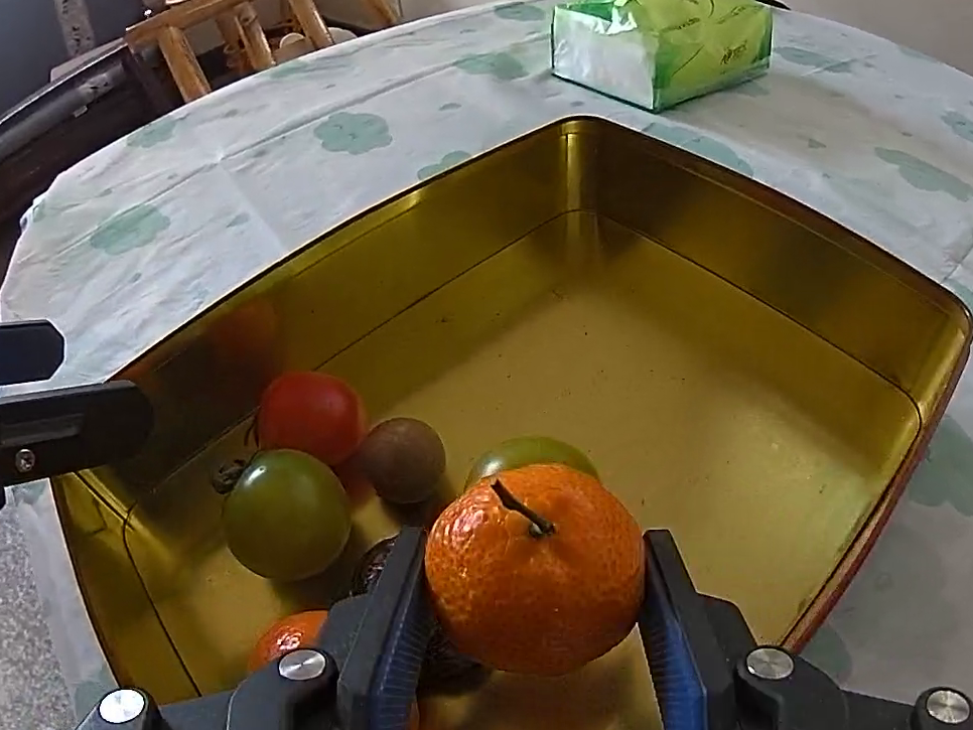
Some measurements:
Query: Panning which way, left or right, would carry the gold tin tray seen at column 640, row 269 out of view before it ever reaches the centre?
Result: Left
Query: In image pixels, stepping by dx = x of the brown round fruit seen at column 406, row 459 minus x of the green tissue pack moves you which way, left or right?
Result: Left
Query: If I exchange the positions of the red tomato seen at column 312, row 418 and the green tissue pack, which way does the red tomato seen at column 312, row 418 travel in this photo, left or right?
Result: Right
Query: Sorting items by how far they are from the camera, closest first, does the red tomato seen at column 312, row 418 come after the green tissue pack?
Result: No
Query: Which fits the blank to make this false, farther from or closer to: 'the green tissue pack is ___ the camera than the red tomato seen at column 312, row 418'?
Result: Closer to
